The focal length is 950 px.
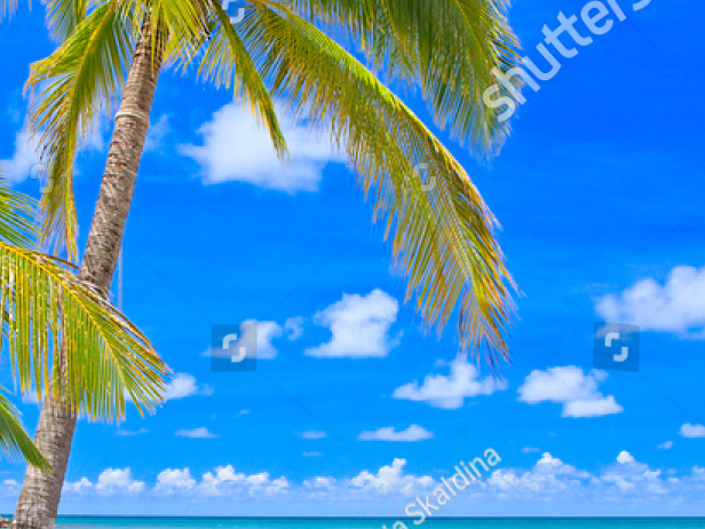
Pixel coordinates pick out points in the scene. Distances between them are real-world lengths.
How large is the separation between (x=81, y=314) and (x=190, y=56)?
406 cm

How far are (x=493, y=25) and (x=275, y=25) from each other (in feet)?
5.63

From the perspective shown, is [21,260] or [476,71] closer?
[21,260]

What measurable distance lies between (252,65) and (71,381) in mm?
4241

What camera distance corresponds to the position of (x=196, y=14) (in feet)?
21.6

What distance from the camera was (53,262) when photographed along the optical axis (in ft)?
13.7

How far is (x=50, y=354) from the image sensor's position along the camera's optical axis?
4.18 meters

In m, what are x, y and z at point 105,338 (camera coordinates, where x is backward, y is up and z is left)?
(-4.04, -0.32, 1.07)

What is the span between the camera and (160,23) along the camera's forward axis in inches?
275

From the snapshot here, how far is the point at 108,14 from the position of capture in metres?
7.60

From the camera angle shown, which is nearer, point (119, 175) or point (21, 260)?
point (21, 260)

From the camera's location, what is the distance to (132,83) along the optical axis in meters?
7.24

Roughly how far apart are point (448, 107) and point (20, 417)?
4661 millimetres

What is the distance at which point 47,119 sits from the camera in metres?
8.15

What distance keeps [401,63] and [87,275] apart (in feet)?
11.0

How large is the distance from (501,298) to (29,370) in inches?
164

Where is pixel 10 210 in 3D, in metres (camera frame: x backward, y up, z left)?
(-5.10, 0.30, 1.87)

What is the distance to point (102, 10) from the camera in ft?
25.1

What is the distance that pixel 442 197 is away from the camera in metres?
7.57

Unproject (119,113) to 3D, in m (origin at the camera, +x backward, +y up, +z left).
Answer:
(-7.25, 1.13, 1.77)
